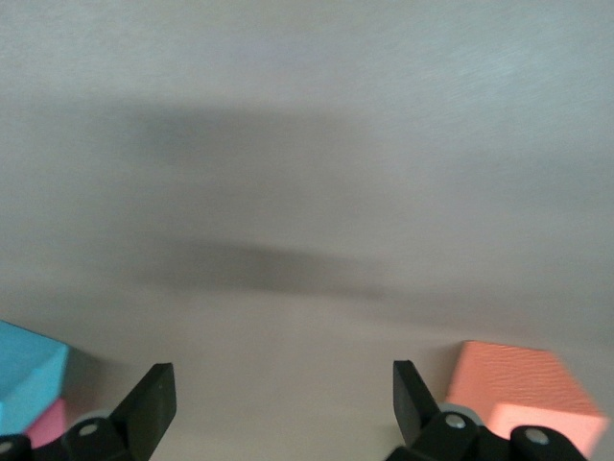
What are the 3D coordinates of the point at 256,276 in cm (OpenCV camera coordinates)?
(-3.7, 3.1, 26.2)

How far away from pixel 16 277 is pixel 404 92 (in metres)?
0.305

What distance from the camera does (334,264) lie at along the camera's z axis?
25.4 centimetres

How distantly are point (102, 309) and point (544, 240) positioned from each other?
31.7 cm

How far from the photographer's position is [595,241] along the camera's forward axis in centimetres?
23.4

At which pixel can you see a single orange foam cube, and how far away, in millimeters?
[525, 386], 229 millimeters

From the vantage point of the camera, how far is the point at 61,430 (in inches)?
12.92

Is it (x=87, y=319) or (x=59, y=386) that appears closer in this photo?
(x=87, y=319)

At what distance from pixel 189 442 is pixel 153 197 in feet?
0.722

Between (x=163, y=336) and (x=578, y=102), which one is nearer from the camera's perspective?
(x=578, y=102)

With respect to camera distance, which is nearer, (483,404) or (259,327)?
(483,404)

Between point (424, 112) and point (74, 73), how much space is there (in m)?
0.213

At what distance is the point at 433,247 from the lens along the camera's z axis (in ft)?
0.800

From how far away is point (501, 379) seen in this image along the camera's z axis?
23.3cm

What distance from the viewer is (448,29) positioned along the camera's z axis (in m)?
0.201

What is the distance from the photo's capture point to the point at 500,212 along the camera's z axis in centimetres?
23.3

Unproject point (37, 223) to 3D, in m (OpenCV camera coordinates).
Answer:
(-0.193, -0.006, 0.262)

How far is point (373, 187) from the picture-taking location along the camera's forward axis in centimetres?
23.4
